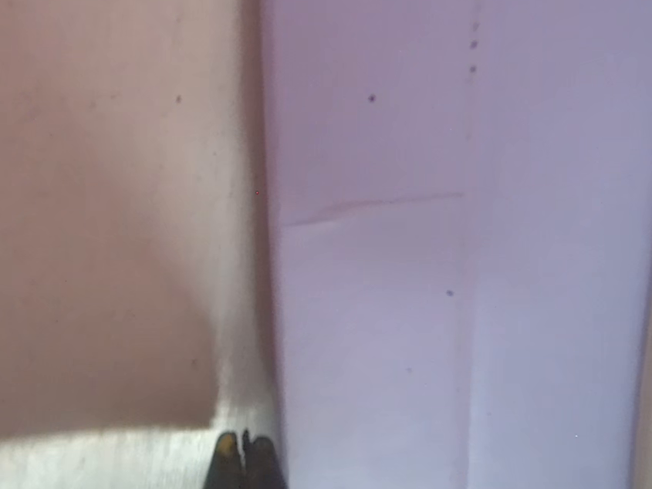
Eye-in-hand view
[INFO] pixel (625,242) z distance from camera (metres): 0.114
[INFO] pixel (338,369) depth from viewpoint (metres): 0.107
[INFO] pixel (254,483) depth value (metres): 0.084
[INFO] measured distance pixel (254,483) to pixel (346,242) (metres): 0.040
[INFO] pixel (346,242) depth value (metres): 0.097
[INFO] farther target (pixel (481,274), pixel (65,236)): pixel (481,274)
